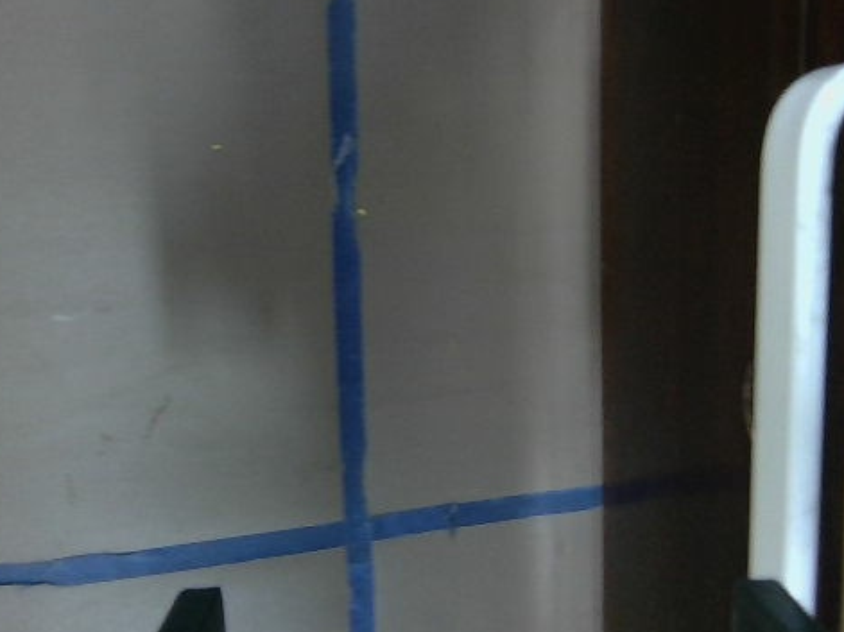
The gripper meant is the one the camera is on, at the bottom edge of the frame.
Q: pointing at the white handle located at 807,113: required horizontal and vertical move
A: Go 6.7 centimetres right and 9.4 centimetres up.
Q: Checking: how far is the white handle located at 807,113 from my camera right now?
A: It's roughly 16.6 centimetres from the lens.
